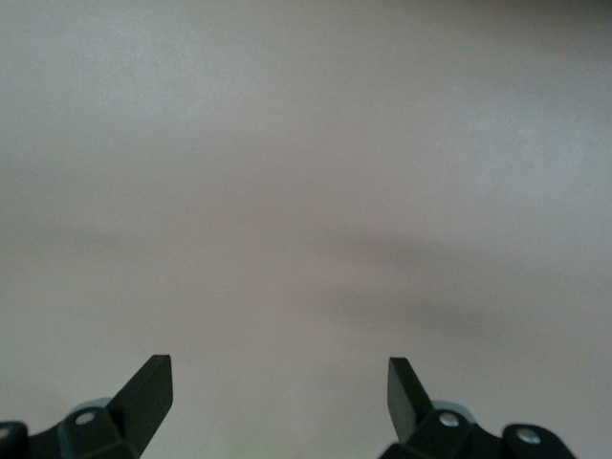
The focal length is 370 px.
<question>Distance of the point at [25, 250] from camera < 130 cm? Write 1 for yes and 0 for no.</question>
<answer>1</answer>
<question>Can you tell how far the point at [494, 437] is from the camera?</question>
<answer>10.5 cm</answer>
<question>Give me the depth of the point at [543, 288].</question>
<answer>57.8 cm</answer>
<question>Camera distance of the point at [18, 42]?</question>
<answer>48.1 cm</answer>
<question>Depth reading at the point at [146, 435]?</question>
<answer>12.8 cm</answer>
<question>What's the distance from my viewpoint to the point at [132, 357]?</question>
<answer>59.1 cm</answer>
<question>How far is the point at [146, 435] away from the point at [124, 217]?</question>
<answer>46.9 cm</answer>
